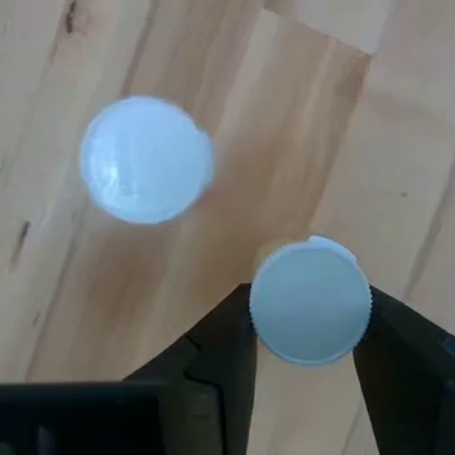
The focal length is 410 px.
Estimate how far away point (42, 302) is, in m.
0.144
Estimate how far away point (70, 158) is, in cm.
14.2
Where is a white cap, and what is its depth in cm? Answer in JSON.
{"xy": [145, 149], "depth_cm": 8.5}
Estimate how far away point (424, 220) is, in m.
0.157
